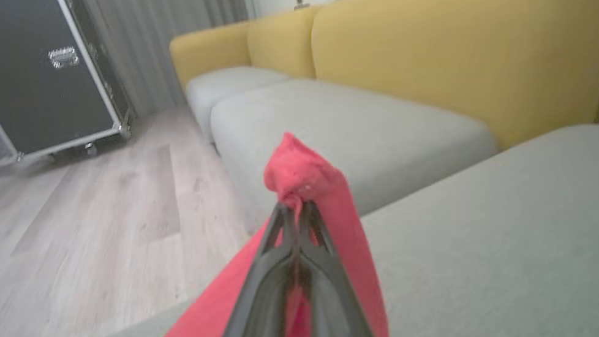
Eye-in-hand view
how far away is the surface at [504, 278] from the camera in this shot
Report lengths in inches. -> Close to 11.3 inches.
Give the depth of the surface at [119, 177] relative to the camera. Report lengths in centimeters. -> Roughly 173.3 centimeters.
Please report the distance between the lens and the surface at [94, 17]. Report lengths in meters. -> 2.770 meters, roughly.
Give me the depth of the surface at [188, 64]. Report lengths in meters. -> I'd estimate 2.477 meters.
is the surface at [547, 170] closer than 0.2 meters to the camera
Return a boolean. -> False
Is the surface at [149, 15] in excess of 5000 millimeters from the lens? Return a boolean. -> False
